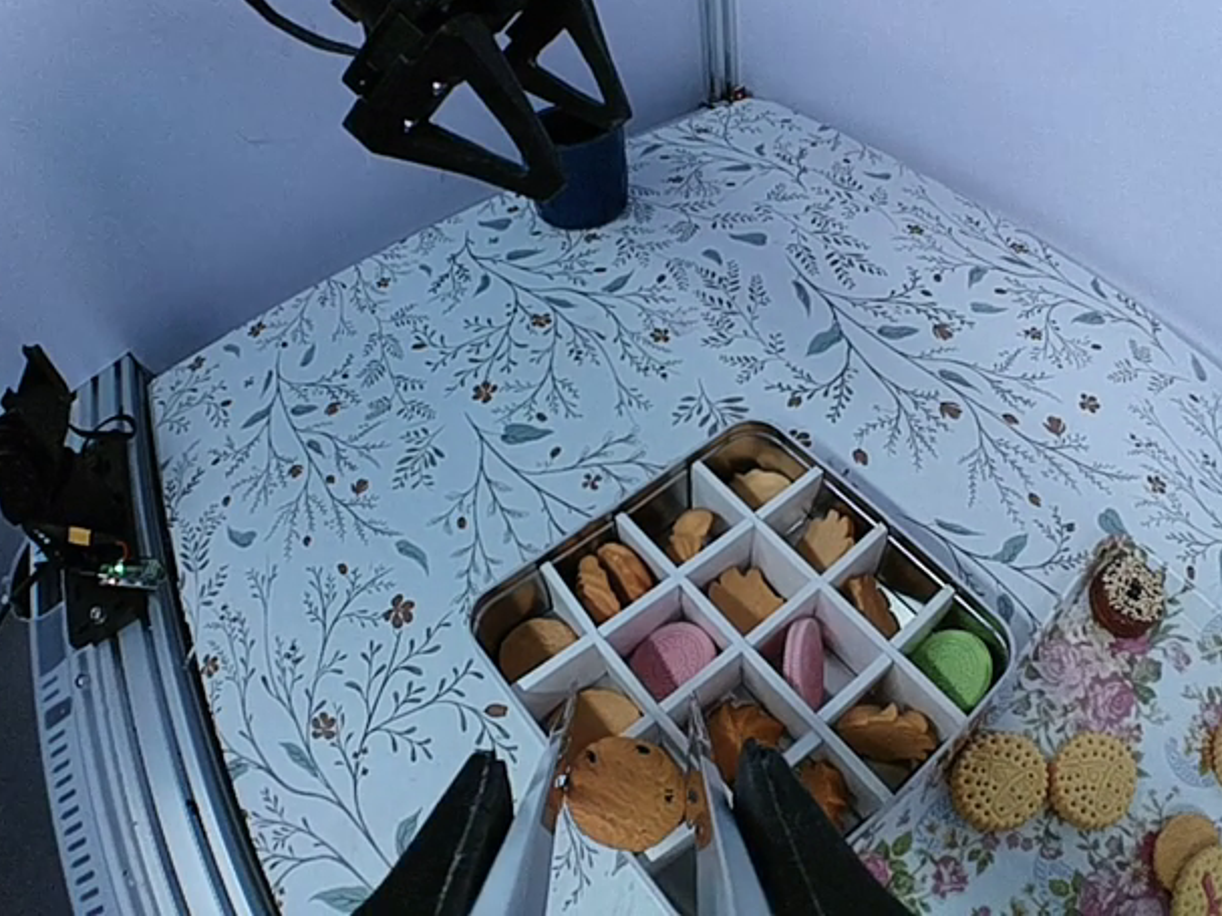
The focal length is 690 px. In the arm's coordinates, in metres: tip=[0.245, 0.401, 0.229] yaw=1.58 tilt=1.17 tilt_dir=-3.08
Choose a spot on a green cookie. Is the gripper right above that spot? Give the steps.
Green cookie: pixel (957, 659)
Where the gripper would land: (626, 782)
Offset right in the image ≈ 0.130 m
Offset up in the image ≈ 0.079 m
Image right, in the arm's axes = (cos(yaw), sin(yaw)) = (cos(1.58), sin(1.58)) = (-0.009, 1.000)
Image up, in the arm's axes = (-sin(yaw), cos(yaw)) = (-1.000, -0.009)
Move = offset right × image right + offset up × image up = 0.130 × (-0.009, 1.000) + 0.079 × (-1.000, -0.009) = (-0.080, 0.129) m
Goal = tip + move = (0.245, 0.401) + (-0.080, 0.129) = (0.165, 0.530) m
Distance to move = √((-0.080)² + 0.129²) = 0.152 m
Lined up (within 0.02 m)? 0.152 ≥ 0.02, so no
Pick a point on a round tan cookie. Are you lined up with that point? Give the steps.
Round tan cookie: pixel (1094, 770)
Where the gripper would land: (626, 782)
Offset right in the image ≈ 0.194 m
Offset up in the image ≈ 0.014 m
Image right, in the arm's axes = (cos(yaw), sin(yaw)) = (cos(1.58), sin(1.58)) = (-0.009, 1.000)
Image up, in the arm's axes = (-sin(yaw), cos(yaw)) = (-1.000, -0.009)
Move = offset right × image right + offset up × image up = 0.194 × (-0.009, 1.000) + 0.014 × (-1.000, -0.009) = (-0.016, 0.194) m
Goal = tip + move = (0.245, 0.401) + (-0.016, 0.194) = (0.229, 0.595) m
Distance to move = √((-0.016)² + 0.194²) = 0.195 m
Lined up (within 0.02 m)? 0.195 ≥ 0.02, so no
